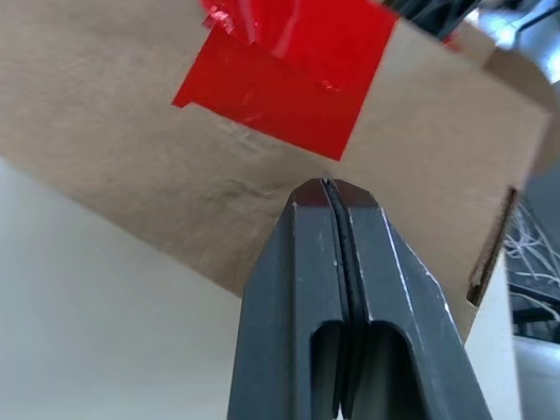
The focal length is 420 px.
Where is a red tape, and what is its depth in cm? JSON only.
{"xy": [286, 66], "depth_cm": 11.1}
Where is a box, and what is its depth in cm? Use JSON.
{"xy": [73, 63], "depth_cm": 9.8}
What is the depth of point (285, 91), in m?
0.11
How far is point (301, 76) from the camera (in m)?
0.11
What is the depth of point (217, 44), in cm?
10.8
